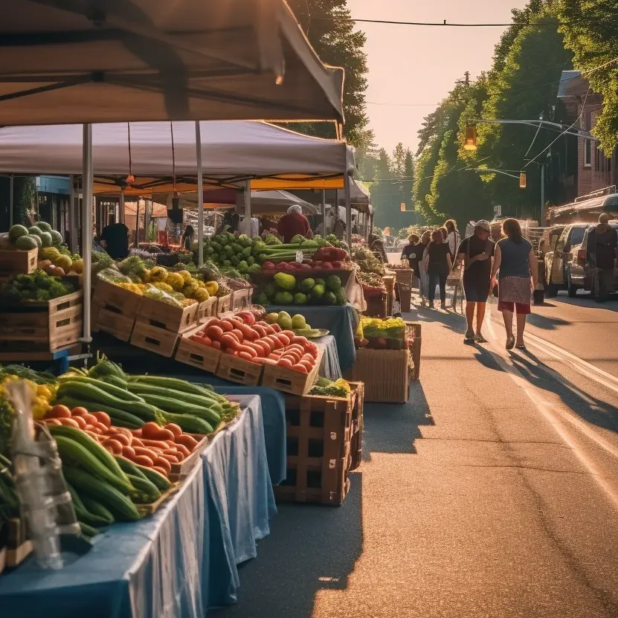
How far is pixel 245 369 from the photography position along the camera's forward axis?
735 cm

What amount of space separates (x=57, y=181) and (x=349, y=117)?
54.4 feet

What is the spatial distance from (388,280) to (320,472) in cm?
1311

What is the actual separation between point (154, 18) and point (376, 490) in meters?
4.08

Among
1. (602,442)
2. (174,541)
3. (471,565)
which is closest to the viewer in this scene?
(174,541)

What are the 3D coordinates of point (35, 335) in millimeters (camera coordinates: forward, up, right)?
(7289, -177, -1857)

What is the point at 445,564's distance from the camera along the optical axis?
5.99 meters

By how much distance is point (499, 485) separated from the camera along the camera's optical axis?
7931 mm

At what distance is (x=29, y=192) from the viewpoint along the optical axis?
102ft

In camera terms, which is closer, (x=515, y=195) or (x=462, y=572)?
(x=462, y=572)

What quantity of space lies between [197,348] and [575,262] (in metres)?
25.3

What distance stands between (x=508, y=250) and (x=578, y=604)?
11473mm

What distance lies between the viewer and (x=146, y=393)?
575 cm

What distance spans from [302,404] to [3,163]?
6.08m

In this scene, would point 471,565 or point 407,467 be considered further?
point 407,467

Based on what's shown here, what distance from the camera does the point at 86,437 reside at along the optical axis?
404 centimetres

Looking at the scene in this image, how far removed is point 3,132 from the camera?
12469 mm

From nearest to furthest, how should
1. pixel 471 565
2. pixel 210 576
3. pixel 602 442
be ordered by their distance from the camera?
pixel 210 576 → pixel 471 565 → pixel 602 442

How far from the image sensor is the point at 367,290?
650 inches

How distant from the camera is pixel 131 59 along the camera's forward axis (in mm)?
6156

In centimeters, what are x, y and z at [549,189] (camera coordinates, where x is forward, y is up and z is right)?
(7989, 881, 1772)

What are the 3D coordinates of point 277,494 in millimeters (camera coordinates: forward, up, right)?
(7419, -1275, -215)

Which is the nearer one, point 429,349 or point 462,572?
point 462,572
